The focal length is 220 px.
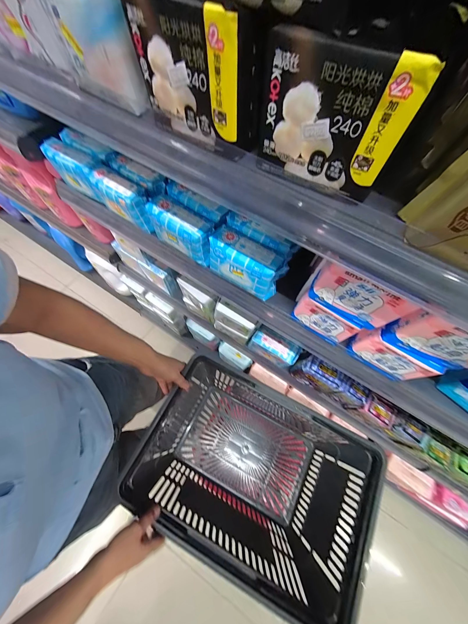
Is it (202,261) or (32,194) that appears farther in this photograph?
(32,194)

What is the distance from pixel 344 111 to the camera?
0.15m

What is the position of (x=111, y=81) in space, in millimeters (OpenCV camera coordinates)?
(-128, -241, 228)

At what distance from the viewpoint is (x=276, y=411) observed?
65.2 cm

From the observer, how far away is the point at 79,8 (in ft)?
0.60

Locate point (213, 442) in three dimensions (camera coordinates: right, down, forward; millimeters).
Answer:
(-61, 391, 656)

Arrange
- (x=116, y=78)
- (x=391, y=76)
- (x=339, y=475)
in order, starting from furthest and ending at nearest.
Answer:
(x=339, y=475)
(x=116, y=78)
(x=391, y=76)

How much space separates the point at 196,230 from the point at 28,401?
30.5 centimetres

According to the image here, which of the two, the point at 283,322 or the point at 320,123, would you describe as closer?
the point at 320,123

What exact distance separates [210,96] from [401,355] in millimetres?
374

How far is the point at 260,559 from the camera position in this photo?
42.8cm

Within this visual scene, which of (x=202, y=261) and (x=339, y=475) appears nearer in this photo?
(x=202, y=261)

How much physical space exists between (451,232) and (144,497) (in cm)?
59.4

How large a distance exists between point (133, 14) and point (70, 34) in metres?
0.10

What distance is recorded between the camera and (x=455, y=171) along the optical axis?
0.498 feet

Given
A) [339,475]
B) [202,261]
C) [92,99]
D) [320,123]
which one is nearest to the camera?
[320,123]

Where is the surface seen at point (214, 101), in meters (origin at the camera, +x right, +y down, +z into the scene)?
(-0.016, -0.176, 0.182)

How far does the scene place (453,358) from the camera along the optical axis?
0.895 ft

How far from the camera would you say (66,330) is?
0.33 metres

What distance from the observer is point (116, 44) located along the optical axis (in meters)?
0.20

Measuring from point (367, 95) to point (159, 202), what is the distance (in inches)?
13.46

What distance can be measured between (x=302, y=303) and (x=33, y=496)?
38.2cm

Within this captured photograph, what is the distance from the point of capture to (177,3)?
0.15 metres
